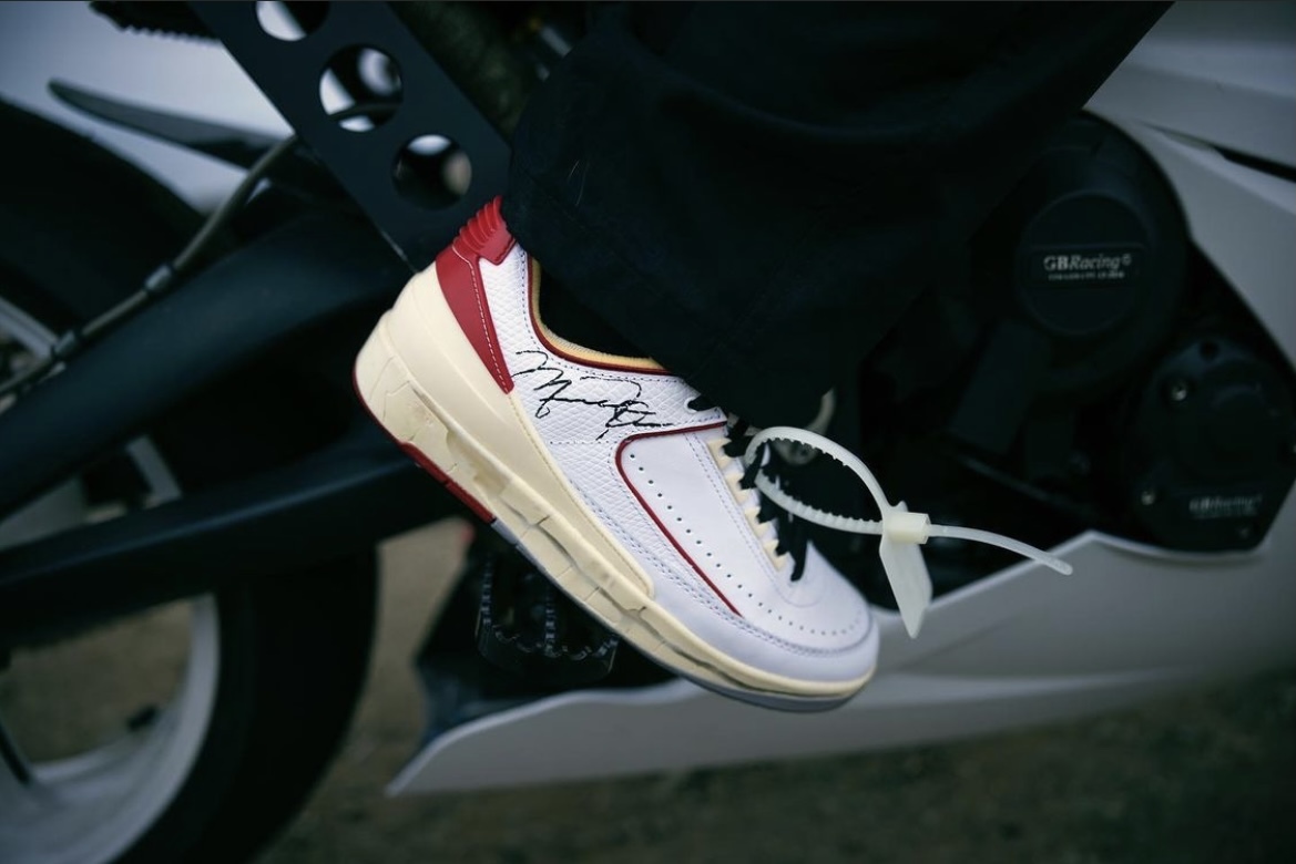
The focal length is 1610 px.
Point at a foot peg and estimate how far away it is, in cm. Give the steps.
Pixel: (534, 620)
Opposite edges: (468, 552), (593, 680)
Size in the image = √((593 - 468)² + (680 - 552)²) = 179 px
Real size ≈ 9.2 cm
Depth = focal length × real size / size in the image = 1610 × 9.2 / 179 = 82.7 cm
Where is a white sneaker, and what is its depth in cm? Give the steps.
Pixel: (608, 483)
Opposite edges: (401, 292), (849, 697)
Size in the image = √((849 - 401)² + (697 - 292)²) = 604 px
Real size ≈ 29.0 cm
Depth = focal length × real size / size in the image = 1610 × 29.0 / 604 = 77.3 cm
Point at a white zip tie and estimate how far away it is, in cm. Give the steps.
Pixel: (888, 527)
Opposite edges: (748, 448), (1067, 574)
Size in the image = √((1067 - 748)² + (574 - 448)²) = 343 px
Real size ≈ 16.7 cm
Depth = focal length × real size / size in the image = 1610 × 16.7 / 343 = 78.4 cm
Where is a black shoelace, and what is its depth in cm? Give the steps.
Pixel: (773, 472)
Opposite edges: (705, 397), (804, 574)
Size in the image = √((804 - 705)² + (574 - 397)²) = 203 px
Real size ≈ 10.2 cm
Depth = focal length × real size / size in the image = 1610 × 10.2 / 203 = 80.9 cm
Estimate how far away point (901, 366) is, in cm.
86.0
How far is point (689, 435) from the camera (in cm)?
77.4
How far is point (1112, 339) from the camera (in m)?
0.858
